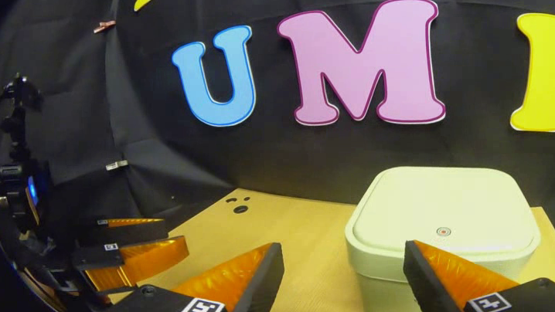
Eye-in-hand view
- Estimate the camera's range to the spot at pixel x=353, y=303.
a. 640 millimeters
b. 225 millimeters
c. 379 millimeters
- c
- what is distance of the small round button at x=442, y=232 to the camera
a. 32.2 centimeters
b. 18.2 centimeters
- b
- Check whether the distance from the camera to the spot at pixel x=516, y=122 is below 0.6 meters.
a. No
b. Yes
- b
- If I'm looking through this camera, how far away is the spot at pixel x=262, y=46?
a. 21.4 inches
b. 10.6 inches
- a
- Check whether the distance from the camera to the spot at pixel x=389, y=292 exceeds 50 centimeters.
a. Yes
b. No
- b
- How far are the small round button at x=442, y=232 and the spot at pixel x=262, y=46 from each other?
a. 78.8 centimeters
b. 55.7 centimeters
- b
